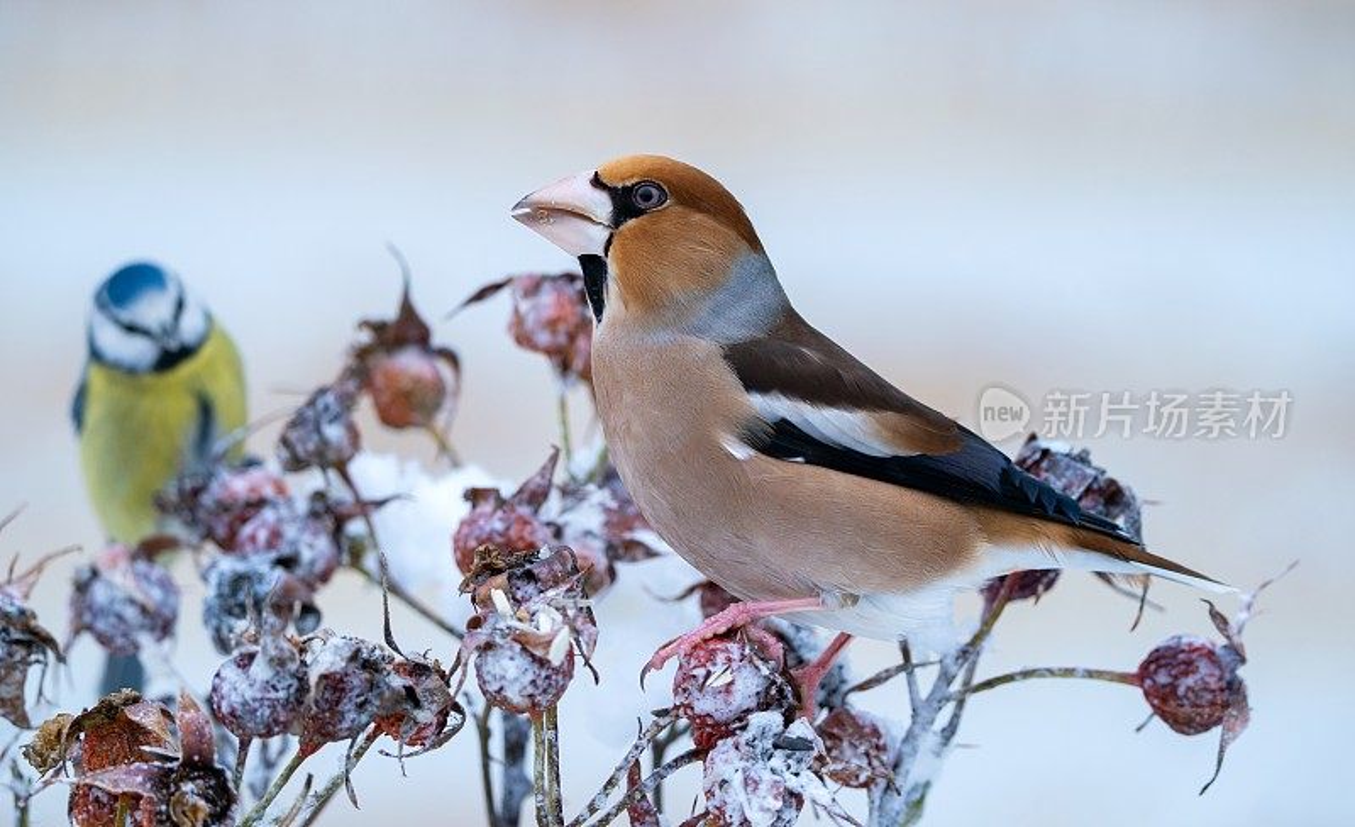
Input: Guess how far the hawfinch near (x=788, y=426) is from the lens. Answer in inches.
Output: 20.0
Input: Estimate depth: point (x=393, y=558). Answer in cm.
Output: 50.8
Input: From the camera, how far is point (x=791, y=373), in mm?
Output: 514
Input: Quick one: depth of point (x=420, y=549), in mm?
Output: 509
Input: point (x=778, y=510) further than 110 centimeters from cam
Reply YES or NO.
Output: NO.
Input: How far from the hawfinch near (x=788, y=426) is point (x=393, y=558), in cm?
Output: 9.0
